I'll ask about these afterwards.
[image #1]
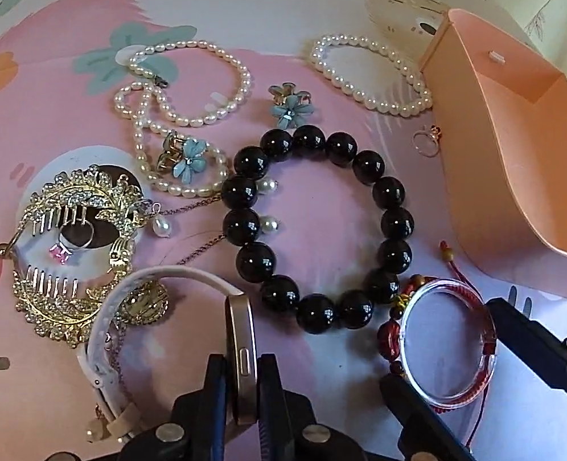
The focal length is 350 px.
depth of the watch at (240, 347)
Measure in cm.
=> 10.1
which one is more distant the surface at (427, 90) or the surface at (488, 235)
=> surface at (427, 90)
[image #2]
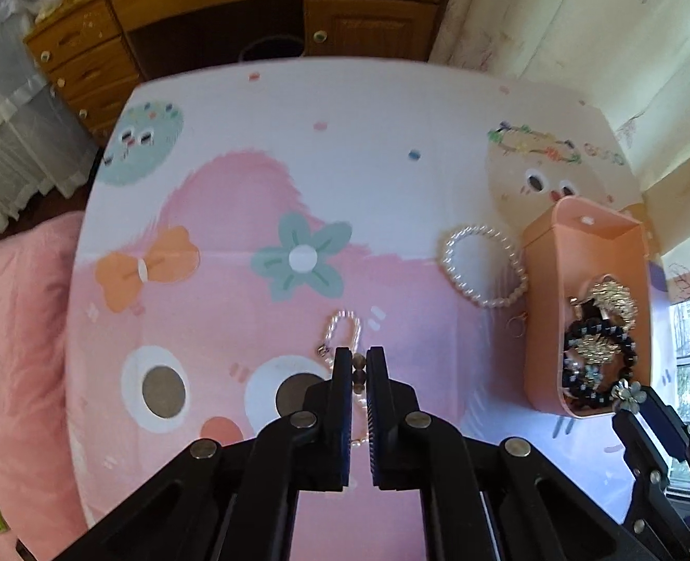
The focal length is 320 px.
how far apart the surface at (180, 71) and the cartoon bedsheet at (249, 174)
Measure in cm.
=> 95.2
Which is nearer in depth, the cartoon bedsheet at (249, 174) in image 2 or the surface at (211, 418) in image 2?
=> surface at (211, 418) in image 2
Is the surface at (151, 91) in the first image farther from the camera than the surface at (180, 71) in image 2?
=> no
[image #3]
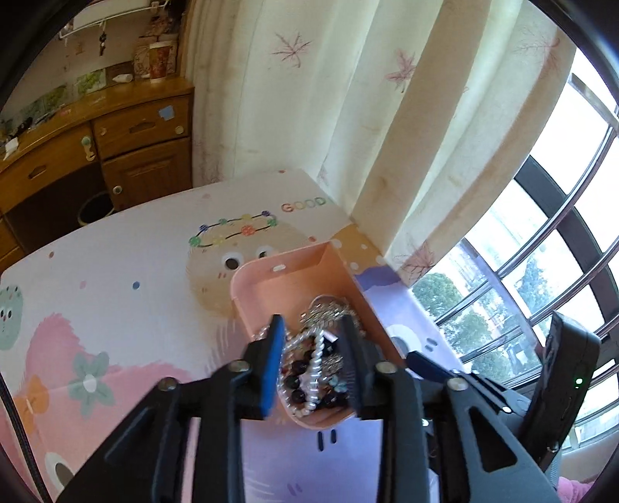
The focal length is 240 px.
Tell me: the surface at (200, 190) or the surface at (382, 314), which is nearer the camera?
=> surface at (382, 314)
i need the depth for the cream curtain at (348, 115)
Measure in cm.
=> 28.9
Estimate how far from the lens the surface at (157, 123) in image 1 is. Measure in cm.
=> 16.0
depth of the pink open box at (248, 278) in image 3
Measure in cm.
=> 25.0
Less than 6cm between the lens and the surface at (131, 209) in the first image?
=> no
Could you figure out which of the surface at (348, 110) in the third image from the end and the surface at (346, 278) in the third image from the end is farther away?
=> surface at (348, 110) in the third image from the end
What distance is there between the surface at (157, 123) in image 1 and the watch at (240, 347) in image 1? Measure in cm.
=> 11.7
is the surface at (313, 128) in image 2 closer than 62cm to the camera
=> yes
